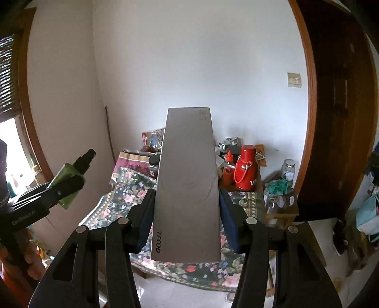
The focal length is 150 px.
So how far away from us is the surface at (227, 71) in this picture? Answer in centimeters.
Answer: 70.8 cm
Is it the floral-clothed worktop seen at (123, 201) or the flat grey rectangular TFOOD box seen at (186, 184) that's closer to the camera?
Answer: The flat grey rectangular TFOOD box
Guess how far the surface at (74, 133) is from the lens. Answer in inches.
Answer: 32.7 in
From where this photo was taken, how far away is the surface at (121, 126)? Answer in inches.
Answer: 44.0 in
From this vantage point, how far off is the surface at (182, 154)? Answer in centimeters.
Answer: 12.9 cm
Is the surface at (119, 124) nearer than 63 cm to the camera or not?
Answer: No
